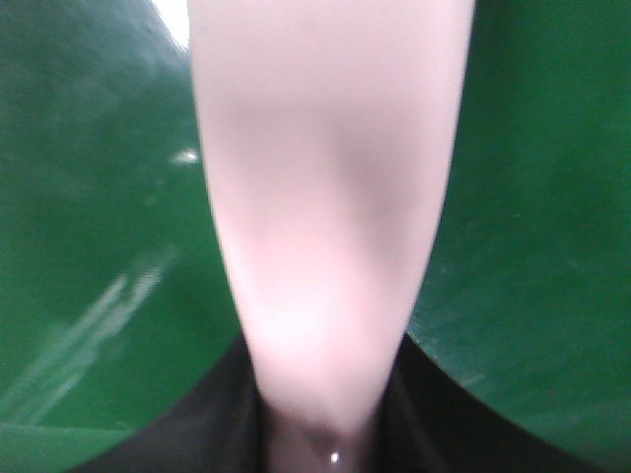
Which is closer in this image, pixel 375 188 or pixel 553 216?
pixel 375 188

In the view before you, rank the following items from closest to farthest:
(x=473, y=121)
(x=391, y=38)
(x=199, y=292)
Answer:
1. (x=391, y=38)
2. (x=473, y=121)
3. (x=199, y=292)

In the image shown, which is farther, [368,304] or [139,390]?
[139,390]

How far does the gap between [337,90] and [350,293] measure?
0.035m

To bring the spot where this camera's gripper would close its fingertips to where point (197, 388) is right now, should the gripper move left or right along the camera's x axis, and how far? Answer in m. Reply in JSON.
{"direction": "left", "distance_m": 0.020}

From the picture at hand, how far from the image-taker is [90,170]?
0.495ft

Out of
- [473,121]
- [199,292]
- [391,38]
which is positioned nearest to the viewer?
[391,38]

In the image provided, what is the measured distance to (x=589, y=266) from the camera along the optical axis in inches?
6.37

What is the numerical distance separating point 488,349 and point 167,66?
14.1cm

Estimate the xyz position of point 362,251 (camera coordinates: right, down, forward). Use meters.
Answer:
(0.008, 0.006, 0.086)

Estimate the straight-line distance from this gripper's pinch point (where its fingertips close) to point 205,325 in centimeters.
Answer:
6.5

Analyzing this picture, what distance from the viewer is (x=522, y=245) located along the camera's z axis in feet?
0.523

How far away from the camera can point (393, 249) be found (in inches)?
3.50

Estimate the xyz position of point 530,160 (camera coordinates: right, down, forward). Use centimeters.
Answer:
(6.5, -1.8, 14.9)

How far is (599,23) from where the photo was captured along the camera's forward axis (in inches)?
5.27

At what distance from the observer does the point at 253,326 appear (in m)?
0.101

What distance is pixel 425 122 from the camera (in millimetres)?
87

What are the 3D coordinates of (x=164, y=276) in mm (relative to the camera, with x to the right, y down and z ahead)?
(-51, 19, 164)

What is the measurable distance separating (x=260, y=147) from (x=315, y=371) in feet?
0.135

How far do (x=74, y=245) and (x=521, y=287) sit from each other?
149 mm

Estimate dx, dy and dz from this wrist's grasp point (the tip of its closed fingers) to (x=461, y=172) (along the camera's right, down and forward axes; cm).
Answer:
(4.4, -4.4, 3.0)

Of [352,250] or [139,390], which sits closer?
[352,250]

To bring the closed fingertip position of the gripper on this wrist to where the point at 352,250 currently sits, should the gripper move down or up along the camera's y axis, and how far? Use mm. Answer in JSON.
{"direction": "up", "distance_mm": 25}

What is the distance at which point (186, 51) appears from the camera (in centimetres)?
13.7

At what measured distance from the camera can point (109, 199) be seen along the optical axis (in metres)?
0.154

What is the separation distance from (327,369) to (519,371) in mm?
118
